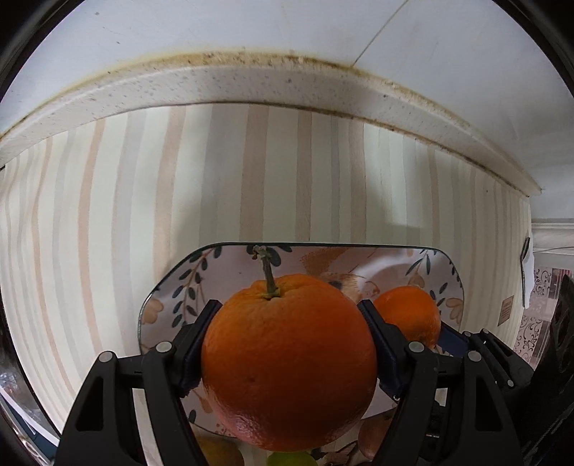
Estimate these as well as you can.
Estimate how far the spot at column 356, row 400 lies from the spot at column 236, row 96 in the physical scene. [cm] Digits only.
19.5
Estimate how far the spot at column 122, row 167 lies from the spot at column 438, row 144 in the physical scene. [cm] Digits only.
30.3
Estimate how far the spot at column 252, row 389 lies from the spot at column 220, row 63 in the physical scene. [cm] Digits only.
17.0
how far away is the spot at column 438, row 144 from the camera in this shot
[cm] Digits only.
18.3
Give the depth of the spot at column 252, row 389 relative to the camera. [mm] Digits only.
63
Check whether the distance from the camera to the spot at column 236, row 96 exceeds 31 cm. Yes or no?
No.
